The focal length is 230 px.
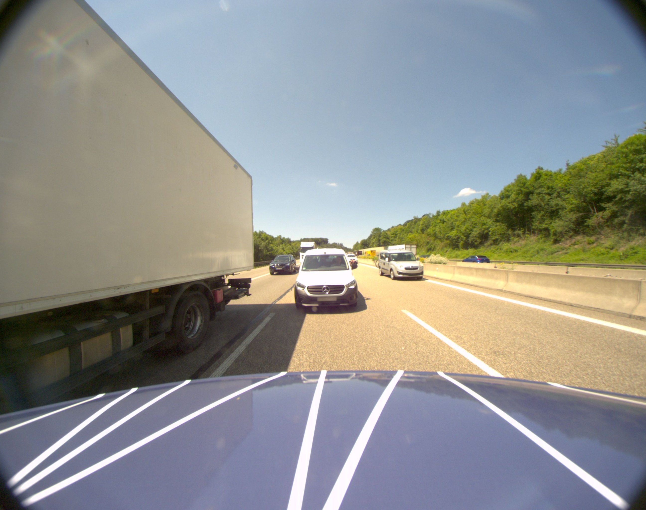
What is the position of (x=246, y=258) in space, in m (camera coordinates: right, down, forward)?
(-2.13, 0.02, 6.17)

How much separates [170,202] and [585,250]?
44559 mm

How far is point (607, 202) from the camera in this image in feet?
100

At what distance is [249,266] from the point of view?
6509 millimetres

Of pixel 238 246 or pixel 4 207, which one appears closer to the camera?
pixel 4 207

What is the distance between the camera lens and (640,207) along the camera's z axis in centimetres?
2611

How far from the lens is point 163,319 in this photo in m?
3.16

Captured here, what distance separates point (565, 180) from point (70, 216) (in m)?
54.3

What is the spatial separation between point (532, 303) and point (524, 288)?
677 mm

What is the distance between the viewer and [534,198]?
3968cm

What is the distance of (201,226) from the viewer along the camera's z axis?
13.2 feet

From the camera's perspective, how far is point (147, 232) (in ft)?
9.22

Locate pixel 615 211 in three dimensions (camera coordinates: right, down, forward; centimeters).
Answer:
(3736, -588, 2908)

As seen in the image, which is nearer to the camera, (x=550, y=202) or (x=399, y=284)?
(x=399, y=284)

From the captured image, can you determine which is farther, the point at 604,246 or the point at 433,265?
the point at 604,246

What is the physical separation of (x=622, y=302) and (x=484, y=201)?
201ft

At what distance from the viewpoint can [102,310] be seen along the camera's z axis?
88.2 inches

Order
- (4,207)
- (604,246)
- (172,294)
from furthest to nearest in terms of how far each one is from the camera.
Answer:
(604,246) > (172,294) > (4,207)

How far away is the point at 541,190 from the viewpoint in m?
37.8

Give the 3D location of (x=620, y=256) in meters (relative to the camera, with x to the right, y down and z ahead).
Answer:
(31.62, -0.08, 24.20)

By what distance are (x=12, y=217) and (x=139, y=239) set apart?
42.6 inches

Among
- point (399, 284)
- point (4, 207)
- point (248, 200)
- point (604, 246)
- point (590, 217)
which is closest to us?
point (4, 207)

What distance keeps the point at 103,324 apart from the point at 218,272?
6.06ft
